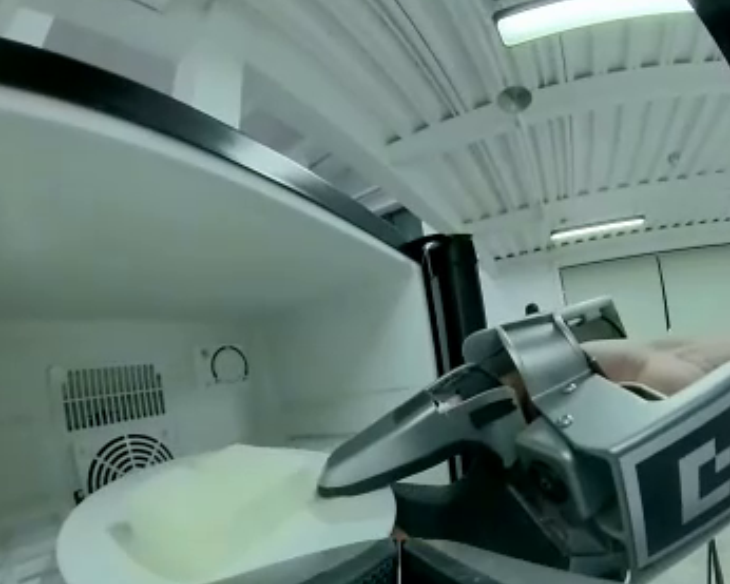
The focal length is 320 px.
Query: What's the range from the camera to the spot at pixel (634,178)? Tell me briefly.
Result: Depth: 3.93 meters.
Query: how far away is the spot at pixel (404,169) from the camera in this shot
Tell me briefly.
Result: 3.56 meters.
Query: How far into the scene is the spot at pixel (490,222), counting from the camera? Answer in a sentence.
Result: I'd estimate 5.34 meters.
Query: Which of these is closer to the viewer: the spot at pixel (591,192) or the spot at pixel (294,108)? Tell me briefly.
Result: The spot at pixel (294,108), I think.
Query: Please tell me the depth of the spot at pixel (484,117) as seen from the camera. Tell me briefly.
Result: 2.88 meters from the camera.
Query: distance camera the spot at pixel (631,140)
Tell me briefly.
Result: Approximately 3.15 meters.
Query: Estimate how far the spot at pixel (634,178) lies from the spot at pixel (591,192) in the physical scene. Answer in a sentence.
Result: They're about 0.69 meters apart.
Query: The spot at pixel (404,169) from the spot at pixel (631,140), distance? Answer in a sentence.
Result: The distance is about 2.80 meters.
